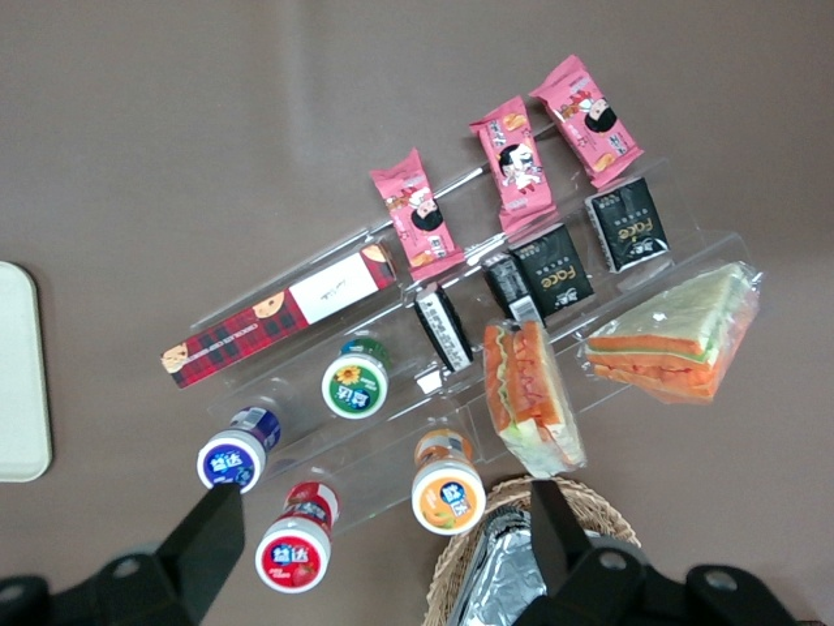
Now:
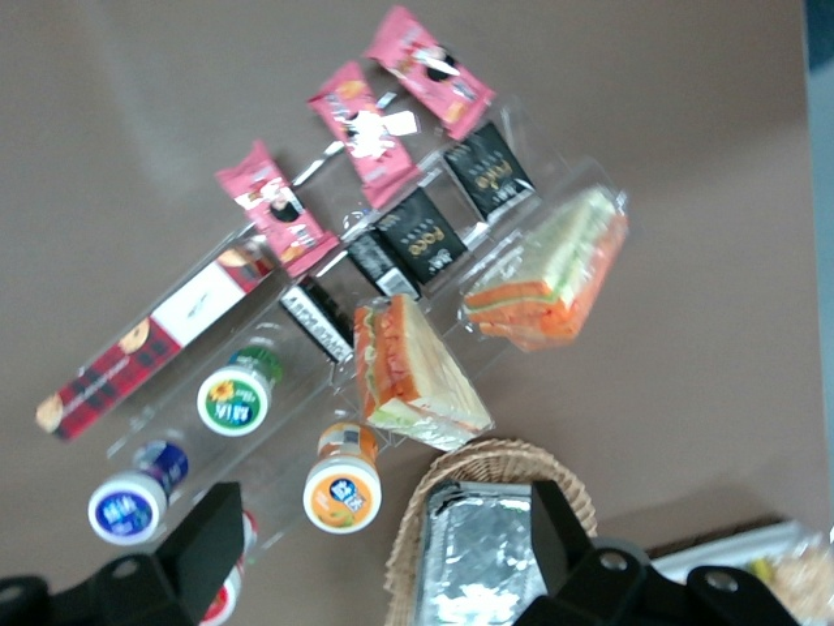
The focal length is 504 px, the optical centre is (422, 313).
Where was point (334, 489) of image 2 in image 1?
[444, 491]
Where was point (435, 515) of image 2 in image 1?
[495, 538]
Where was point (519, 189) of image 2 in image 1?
[655, 247]
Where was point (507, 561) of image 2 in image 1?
hidden
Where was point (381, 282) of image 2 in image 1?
[513, 306]
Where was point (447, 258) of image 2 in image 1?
[573, 297]
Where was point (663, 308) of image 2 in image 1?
[750, 388]
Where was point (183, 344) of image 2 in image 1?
[310, 322]
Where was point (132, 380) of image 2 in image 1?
[255, 344]
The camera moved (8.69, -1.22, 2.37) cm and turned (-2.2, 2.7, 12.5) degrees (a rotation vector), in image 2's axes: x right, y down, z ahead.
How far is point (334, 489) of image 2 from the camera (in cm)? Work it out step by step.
Match in image 1: (444, 491)
Lens distortion: small
Without the rotation = (444, 491) rotated by (2.2, -2.7, -12.5) degrees = (456, 463)
Parallax in x = 456 - 334 = 122 px
Pixels from centre = 456 - 422 = 34 px
Depth = (focal length × move right - pixels from centre × move ahead) / parallax = (504 × 8.69 - 34 × 2.37) / 122 = (4379.76 - 80.58) / 122 = 4299.18 / 122 = 35.2 cm
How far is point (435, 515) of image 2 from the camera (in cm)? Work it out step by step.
Match in image 1: (495, 538)
Lens distortion: small
Without the rotation = (495, 538) rotated by (2.2, -2.7, -12.5) degrees = (514, 496)
Parallax in x = 514 - 435 = 79 px
Pixels from centre = 514 - 422 = 92 px
Depth = (focal length × move right - pixels from centre × move ahead) / parallax = (504 × 8.69 - 92 × 2.37) / 79 = (4379.76 - 218.04) / 79 = 4161.72 / 79 = 52.7 cm
